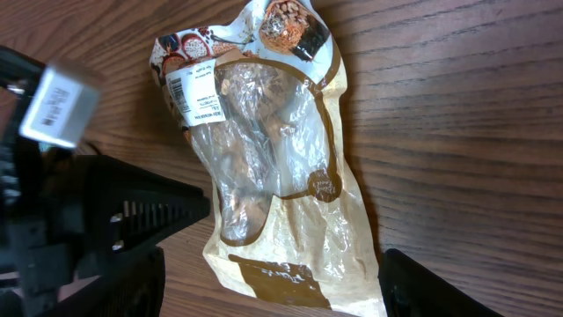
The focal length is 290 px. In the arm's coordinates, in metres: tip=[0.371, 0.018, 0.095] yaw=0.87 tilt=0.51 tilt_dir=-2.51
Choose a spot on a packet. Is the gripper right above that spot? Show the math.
Packet: pixel (249, 75)
Where the gripper would land: (354, 172)
Error right in the picture ≈ -0.061 m
Error up in the picture ≈ 0.056 m
Picture right, in the arm's axes = (cos(yaw), sin(yaw)) = (cos(0.87), sin(0.87)) = (0.645, 0.764)
Picture up, in the arm's axes = (-sin(yaw), cos(yaw)) = (-0.764, 0.645)
Move = error right * picture right + error up * picture up = -0.061 * (0.645, 0.764) + 0.056 * (-0.764, 0.645) = (-0.082, -0.010) m
Target = tip + move = (0.371, 0.018) + (-0.082, -0.010) = (0.289, 0.008) m
Distance to move = sqrt((-0.082)^2 + (-0.010)^2) = 0.083 m
Lined up (within 0.02 m)? 0.083 >= 0.02, so no
